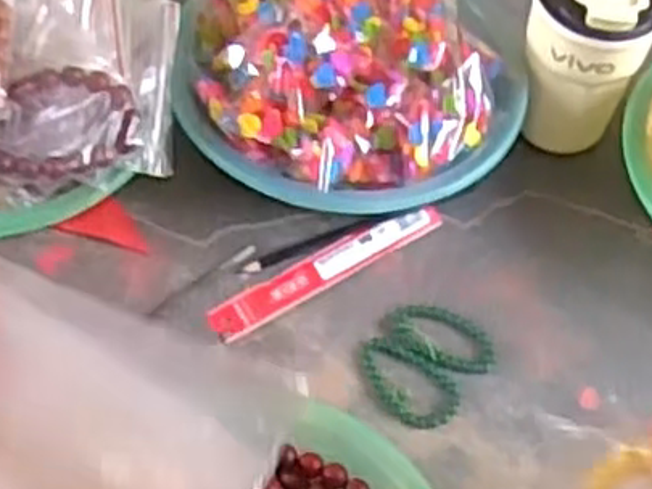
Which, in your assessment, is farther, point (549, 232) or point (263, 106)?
point (549, 232)

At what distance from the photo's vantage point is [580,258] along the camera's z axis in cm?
72.1

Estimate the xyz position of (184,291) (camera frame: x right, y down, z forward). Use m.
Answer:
(-0.093, 0.031, 0.685)

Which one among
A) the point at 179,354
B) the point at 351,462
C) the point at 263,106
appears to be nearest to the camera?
the point at 179,354

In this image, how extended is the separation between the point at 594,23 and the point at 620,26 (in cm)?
1.6

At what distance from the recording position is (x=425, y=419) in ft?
2.089

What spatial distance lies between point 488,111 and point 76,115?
264 mm

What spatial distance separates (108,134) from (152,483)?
383mm

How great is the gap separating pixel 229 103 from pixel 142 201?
10.5cm

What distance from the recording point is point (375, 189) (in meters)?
0.675

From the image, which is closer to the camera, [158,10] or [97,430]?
[97,430]

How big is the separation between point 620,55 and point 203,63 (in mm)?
276

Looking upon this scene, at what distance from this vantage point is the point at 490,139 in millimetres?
683

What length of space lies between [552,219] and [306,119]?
7.84 inches

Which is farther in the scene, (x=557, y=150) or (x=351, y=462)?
(x=557, y=150)

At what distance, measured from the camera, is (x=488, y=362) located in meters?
0.662

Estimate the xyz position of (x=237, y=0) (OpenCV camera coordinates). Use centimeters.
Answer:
(-6.0, -16.4, 70.6)

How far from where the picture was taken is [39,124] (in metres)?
0.632

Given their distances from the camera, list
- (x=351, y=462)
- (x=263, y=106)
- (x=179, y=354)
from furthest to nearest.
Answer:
(x=263, y=106), (x=351, y=462), (x=179, y=354)

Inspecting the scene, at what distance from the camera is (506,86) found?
703 mm

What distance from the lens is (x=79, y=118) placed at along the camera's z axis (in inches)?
25.39

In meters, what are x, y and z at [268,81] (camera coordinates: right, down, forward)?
(-0.036, -0.102, 0.653)

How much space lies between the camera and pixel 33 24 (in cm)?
64.7
